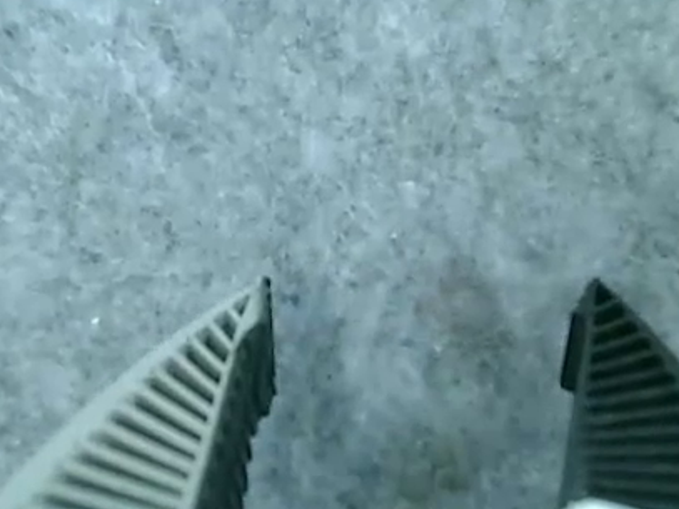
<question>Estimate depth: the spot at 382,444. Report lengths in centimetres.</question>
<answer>around 14.7cm</answer>
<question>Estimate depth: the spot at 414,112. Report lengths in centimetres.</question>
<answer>around 14.1cm</answer>
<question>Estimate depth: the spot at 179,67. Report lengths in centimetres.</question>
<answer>around 13.9cm</answer>
